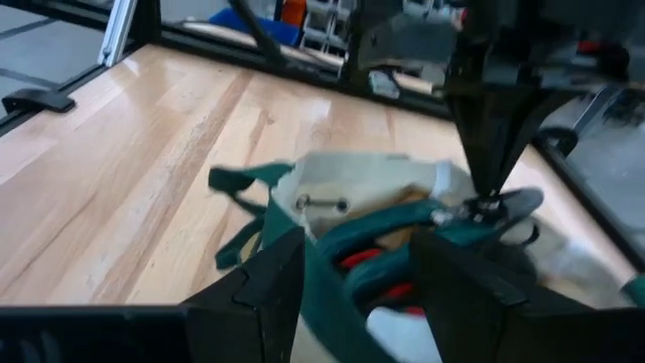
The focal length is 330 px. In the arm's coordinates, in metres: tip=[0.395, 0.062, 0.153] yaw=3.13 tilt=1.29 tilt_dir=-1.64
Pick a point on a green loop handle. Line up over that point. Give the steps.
Green loop handle: pixel (381, 271)
Where the gripper would land: below the picture
Gap right in the picture ≈ 0.020 m
Gap up in the picture ≈ 0.012 m
Picture right, in the arm's axes = (cos(yaw), sin(yaw)) = (cos(3.13), sin(3.13)) = (-1.000, 0.012)
Picture up, in the arm's axes = (-sin(yaw), cos(yaw)) = (-0.012, -1.000)
Move = gap right × picture right + gap up × picture up = 0.020 × (-1.000, 0.012) + 0.012 × (-0.012, -1.000) = (-0.020, -0.012) m
New position = tip + move = (0.395, 0.062) + (-0.020, -0.012) = (0.375, 0.050) m
Distance to move = √((-0.020)² + (-0.012)²) = 0.023 m
Lined up already (within 0.02 m)? 0.023 ≥ 0.02, so no
